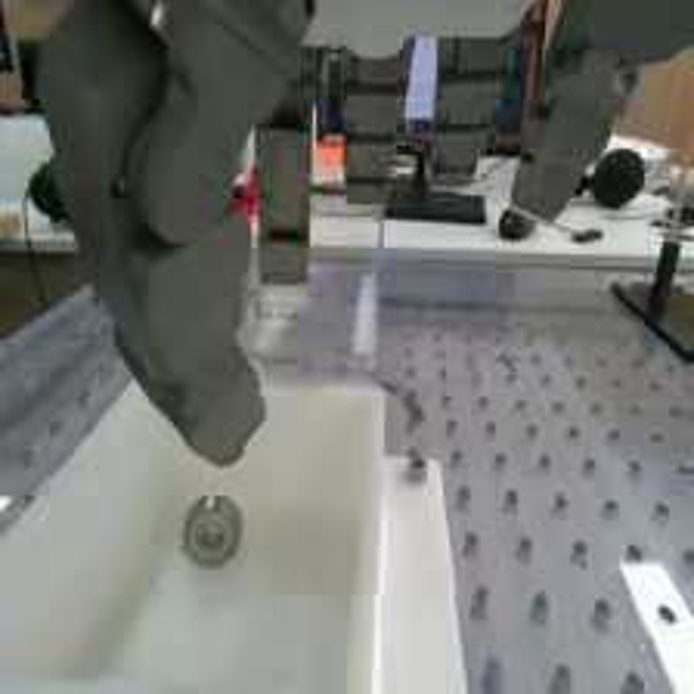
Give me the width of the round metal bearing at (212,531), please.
1.0 inches
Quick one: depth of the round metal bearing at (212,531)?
7.3 inches
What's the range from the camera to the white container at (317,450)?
6.9 inches
